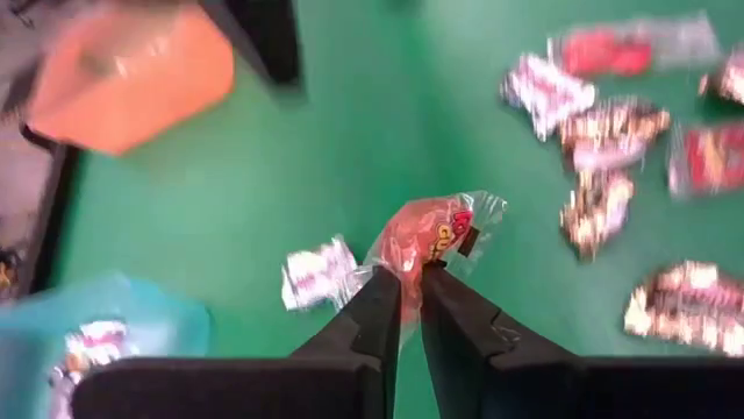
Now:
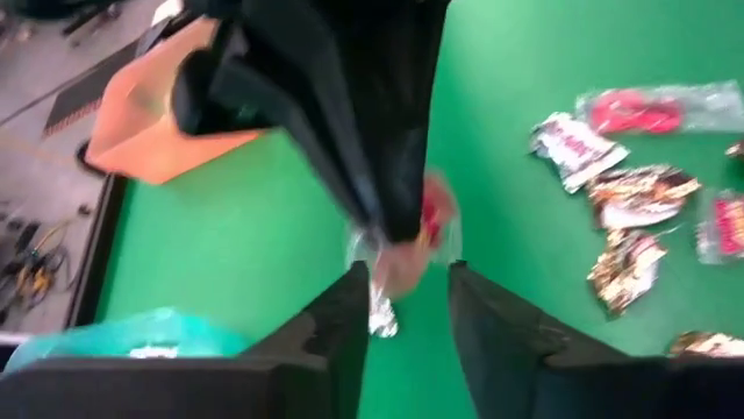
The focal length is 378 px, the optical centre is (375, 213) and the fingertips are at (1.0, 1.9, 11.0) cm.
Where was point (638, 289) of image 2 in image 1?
[609, 230]
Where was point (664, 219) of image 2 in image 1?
[635, 156]
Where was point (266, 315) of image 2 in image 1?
[229, 286]
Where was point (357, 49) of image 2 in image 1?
out of view
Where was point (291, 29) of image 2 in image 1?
out of view
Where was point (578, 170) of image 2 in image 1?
[549, 112]
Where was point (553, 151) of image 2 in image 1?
[524, 94]
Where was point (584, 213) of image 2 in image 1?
[555, 155]
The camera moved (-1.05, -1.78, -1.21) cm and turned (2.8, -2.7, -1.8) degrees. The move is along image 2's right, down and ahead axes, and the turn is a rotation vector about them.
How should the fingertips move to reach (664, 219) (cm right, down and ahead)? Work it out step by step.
Same point in image 1: (635, 156)
Lens distortion: small
Corrected for the turn = (635, 156) rotated by (-2.8, 2.7, 1.8) degrees = (662, 182)
Shift in y = 182 - 219 = -37 px
Pixels from centre = 182 - 213 = -31 px
Depth = (focal length * move down - pixels from centre * move ahead) / shift = (378 * (-1.78) - (-31) * (-1.21)) / (-37) = (-672.84 - 37.51) / (-37) = -710.35 / (-37) = 19.2 cm
Right of the camera: about 14.9 cm
Down from the camera: about 0.3 cm
Offset = (right, down, depth) - fingertips = (14.9, 0.3, 19.2) - (1.0, 1.9, 11.0) = (13.9, -1.6, 8.2) cm
Would the fingertips close on that exact spot? no
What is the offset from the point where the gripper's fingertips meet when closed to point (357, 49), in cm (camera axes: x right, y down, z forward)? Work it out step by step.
Same point in image 1: out of view, so can't triangulate
Depth by eye: about 9.9 cm
Right of the camera = (x - centre x) * depth / focal length = (357 - 375) * 9.9 / 378 = -0.5 cm
Down from the camera = (y - centre y) * depth / focal length = (49 - 213) * 9.9 / 378 = -4.3 cm
Offset = (right, down, depth) - fingertips = (-0.5, -4.3, 9.9) - (1.0, 1.9, 11.0) = (-1.5, -6.2, -1.1) cm
Would the fingertips close on that exact spot? no
